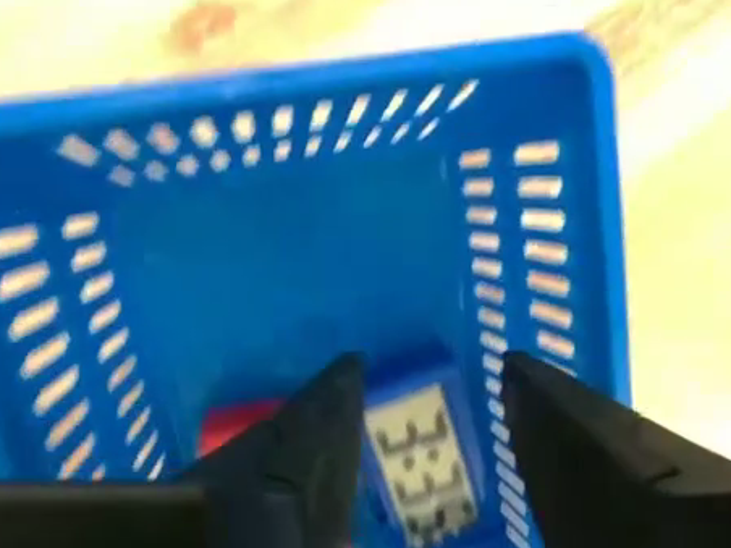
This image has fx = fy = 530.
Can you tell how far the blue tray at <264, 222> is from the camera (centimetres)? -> about 13.7 cm
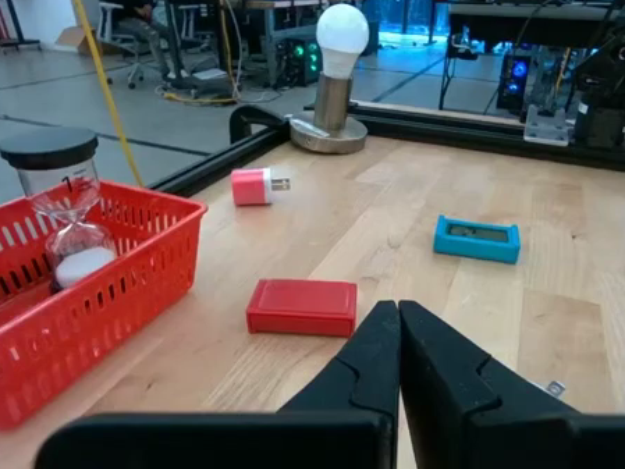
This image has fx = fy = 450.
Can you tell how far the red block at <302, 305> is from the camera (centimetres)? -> about 25.6 cm
